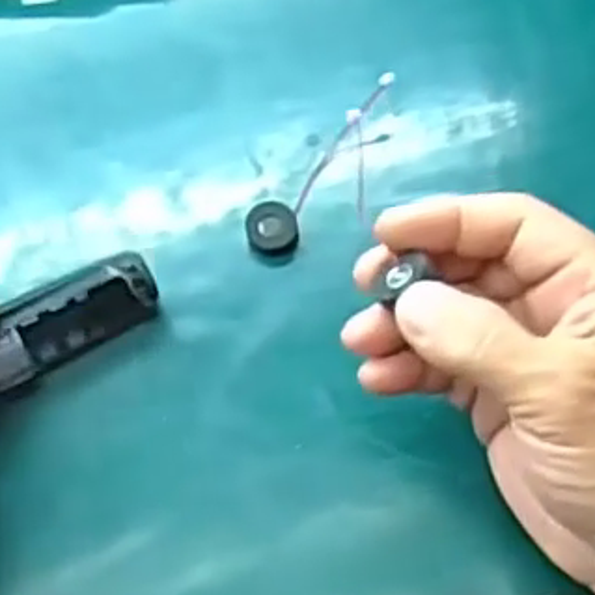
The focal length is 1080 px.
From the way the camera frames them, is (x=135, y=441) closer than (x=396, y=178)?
Yes

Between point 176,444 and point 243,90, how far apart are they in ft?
0.535

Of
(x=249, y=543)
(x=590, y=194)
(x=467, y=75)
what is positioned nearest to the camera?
(x=249, y=543)

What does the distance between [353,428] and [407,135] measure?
131mm

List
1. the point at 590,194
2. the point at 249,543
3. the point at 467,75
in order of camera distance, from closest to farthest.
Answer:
the point at 249,543, the point at 590,194, the point at 467,75

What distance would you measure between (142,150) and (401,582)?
20.7 cm

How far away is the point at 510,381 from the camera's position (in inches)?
12.19

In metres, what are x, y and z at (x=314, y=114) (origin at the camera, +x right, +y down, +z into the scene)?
(0.007, -0.078, 0.460)

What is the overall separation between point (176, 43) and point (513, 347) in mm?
239

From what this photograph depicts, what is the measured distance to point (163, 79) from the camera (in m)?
0.470

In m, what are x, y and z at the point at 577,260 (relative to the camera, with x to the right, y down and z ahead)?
(0.086, -0.012, 0.331)

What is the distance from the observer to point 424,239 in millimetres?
346

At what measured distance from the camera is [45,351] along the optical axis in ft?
1.402

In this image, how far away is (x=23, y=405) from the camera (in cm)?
41.4

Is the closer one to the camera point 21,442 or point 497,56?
point 21,442

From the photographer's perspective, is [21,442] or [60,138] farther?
[60,138]

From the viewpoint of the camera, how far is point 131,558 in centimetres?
37.5

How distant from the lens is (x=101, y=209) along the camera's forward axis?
0.443 m

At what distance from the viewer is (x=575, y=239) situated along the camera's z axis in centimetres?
33.2

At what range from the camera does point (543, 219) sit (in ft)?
1.101

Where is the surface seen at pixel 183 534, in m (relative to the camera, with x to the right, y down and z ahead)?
(-0.040, 0.083, 0.378)

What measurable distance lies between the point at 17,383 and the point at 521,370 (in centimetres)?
20.4

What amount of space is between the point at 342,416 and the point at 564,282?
0.109 meters
